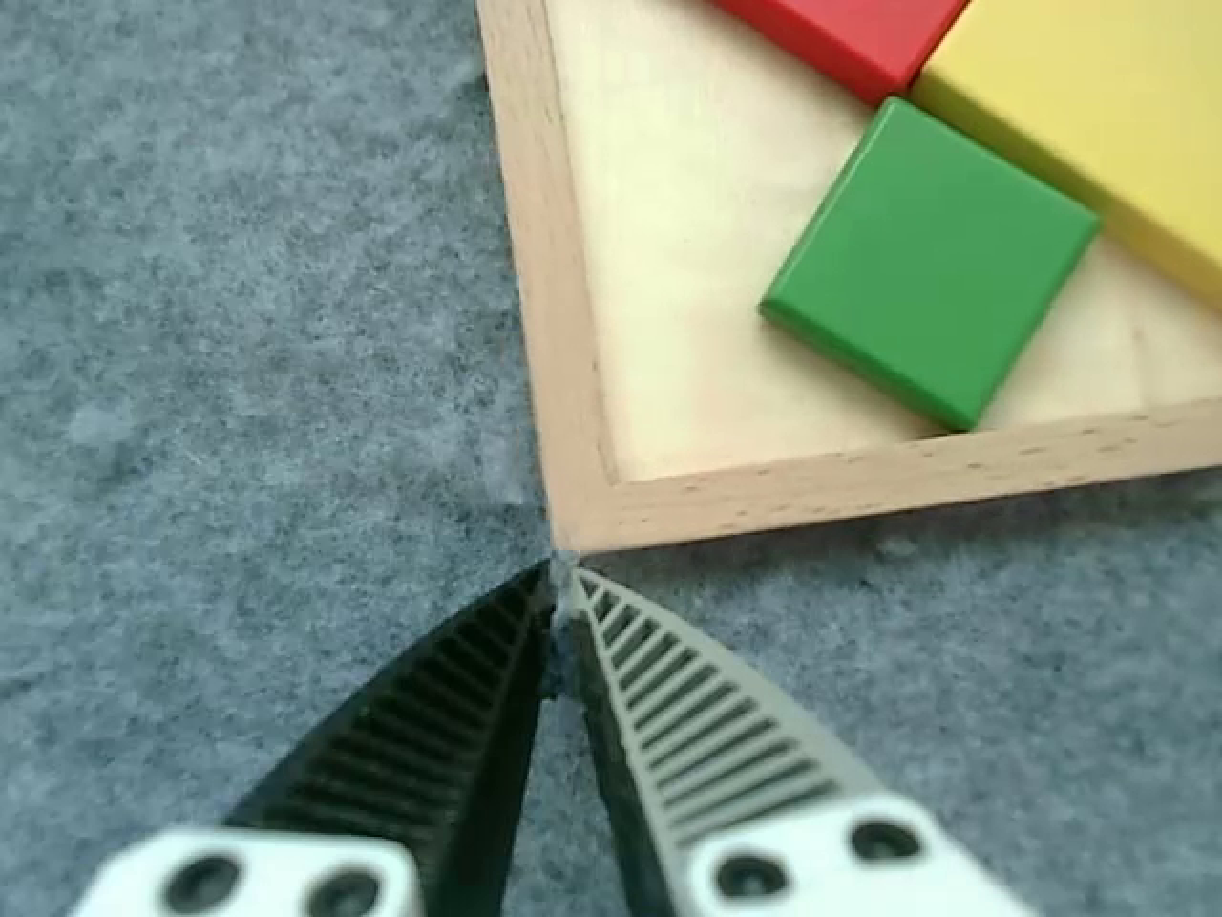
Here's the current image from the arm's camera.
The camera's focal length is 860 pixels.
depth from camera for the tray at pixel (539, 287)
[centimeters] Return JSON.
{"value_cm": 12.9}
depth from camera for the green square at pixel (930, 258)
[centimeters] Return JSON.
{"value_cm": 11.9}
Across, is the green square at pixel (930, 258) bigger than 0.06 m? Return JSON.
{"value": false}
